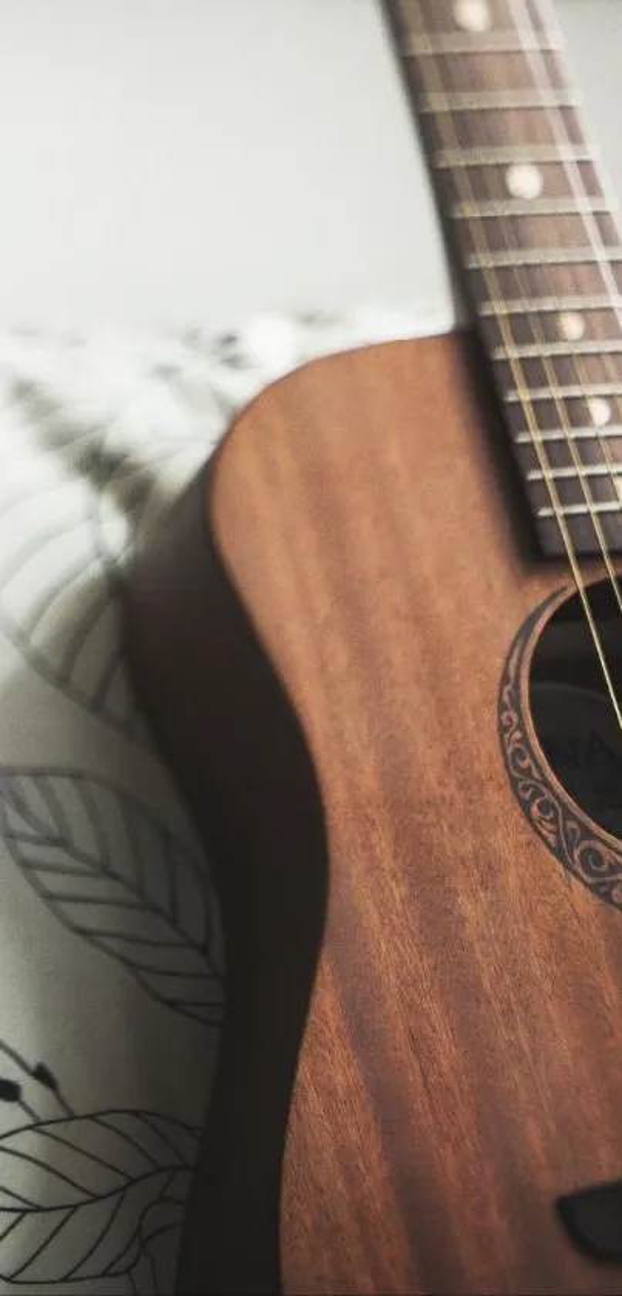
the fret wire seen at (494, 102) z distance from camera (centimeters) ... 52.4
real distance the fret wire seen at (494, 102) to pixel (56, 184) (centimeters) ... 22.3
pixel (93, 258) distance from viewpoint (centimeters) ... 67.6
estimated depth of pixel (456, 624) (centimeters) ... 45.9
